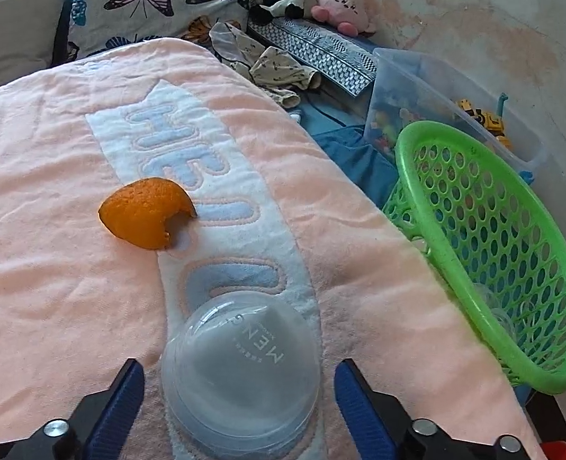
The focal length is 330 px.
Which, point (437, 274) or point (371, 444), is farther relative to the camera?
point (437, 274)

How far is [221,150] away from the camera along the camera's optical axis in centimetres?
21.8

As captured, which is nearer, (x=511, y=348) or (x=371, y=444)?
(x=371, y=444)

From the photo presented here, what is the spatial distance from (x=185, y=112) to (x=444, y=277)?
220 mm

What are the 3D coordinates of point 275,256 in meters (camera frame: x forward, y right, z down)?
(0.169, -0.004, 0.014)

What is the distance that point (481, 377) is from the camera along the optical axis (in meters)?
0.143

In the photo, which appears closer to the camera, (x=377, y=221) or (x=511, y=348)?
(x=511, y=348)

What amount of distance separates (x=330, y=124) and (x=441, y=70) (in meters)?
0.390

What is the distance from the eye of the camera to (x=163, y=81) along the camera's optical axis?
0.904ft

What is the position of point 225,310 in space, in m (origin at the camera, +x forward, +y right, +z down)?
(0.137, -0.025, 0.035)

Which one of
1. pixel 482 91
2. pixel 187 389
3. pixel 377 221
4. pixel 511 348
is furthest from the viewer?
pixel 482 91

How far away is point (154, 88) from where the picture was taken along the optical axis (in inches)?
10.49

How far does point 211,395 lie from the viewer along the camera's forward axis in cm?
11.8

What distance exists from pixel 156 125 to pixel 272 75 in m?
0.743

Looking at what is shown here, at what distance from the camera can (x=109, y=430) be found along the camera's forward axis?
0.219ft

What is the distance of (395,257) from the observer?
180mm

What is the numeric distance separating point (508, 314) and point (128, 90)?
1.562 ft

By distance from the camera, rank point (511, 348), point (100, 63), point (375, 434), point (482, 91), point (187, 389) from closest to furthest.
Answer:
1. point (375, 434)
2. point (187, 389)
3. point (511, 348)
4. point (100, 63)
5. point (482, 91)

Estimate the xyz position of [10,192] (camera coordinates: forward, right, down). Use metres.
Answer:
(0.162, -0.178, -0.034)

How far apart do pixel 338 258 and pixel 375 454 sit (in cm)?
11.2

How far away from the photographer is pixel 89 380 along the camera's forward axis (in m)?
0.108

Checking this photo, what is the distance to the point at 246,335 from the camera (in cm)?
13.0
